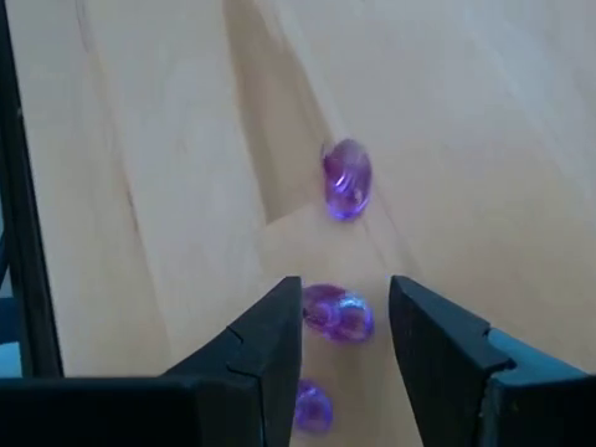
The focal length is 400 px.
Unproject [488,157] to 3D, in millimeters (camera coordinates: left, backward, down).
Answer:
(-52, -109, -18)

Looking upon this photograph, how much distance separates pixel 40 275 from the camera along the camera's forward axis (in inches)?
6.84

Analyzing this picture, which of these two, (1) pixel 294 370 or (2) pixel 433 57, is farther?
(2) pixel 433 57

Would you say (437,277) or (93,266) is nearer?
(437,277)

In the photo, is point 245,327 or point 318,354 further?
point 318,354

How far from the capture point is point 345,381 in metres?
0.114

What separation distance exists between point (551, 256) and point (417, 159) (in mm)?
43

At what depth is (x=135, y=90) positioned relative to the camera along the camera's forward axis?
0.170 m

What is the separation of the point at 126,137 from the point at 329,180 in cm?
9.3

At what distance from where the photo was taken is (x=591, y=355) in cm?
9.1

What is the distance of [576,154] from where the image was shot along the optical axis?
0.100 metres

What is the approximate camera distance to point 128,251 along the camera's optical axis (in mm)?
156

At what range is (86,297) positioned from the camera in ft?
0.527

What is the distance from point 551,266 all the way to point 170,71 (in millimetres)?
150

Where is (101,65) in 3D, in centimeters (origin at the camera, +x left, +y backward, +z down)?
(8.8, -18.2, -7.1)

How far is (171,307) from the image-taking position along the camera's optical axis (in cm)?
14.3

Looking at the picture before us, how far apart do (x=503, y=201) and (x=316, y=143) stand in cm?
5.9

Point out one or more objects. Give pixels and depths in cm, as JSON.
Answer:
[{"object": "purple witch-hat trinket", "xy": [338, 314], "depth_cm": 11.5}]
